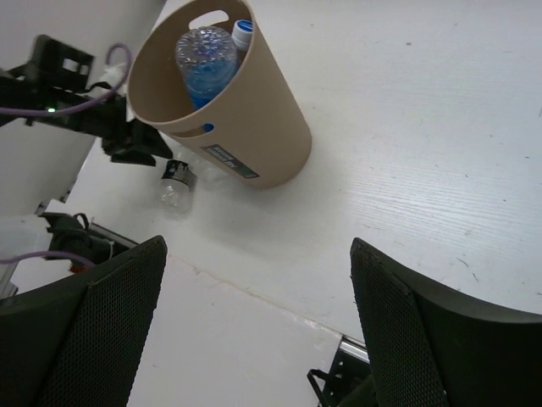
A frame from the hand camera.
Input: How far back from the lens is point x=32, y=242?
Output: 539 millimetres
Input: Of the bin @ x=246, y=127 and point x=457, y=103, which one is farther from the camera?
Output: Point x=457, y=103
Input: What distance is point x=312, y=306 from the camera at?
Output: 487 millimetres
